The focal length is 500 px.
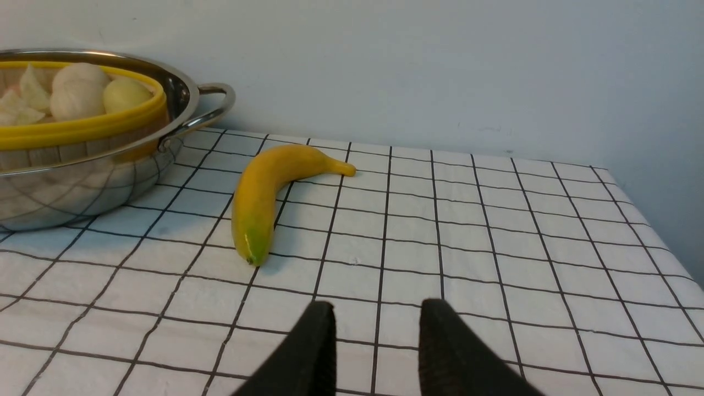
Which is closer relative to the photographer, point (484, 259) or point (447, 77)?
point (484, 259)

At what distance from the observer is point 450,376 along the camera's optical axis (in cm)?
8.7

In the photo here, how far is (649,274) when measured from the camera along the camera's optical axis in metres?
0.428

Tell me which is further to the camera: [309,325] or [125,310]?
[125,310]

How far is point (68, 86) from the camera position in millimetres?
461

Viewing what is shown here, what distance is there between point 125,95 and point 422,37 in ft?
0.979

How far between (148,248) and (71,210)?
0.066m

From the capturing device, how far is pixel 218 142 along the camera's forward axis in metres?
0.565

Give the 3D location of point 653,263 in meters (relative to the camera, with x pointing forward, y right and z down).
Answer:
(0.443, 0.257, 0.050)

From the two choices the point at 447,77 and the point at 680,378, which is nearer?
the point at 680,378

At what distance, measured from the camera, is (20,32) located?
0.550 meters

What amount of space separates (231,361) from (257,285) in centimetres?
7.1

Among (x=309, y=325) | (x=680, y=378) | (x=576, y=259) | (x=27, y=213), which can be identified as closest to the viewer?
(x=309, y=325)

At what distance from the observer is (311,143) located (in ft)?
1.919

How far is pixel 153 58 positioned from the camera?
1.835ft

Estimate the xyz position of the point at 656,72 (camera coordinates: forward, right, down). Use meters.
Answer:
(0.539, 0.317, -0.145)

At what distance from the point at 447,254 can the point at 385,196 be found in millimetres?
102

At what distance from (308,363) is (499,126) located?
54.0 cm

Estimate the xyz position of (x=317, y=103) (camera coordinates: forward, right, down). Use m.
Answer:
(0.580, -0.053, -0.120)

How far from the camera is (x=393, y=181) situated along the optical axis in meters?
0.526

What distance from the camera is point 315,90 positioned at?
571 mm

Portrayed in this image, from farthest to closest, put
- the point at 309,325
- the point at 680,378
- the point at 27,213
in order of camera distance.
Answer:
the point at 27,213 → the point at 680,378 → the point at 309,325

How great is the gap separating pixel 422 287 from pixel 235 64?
33.8 cm
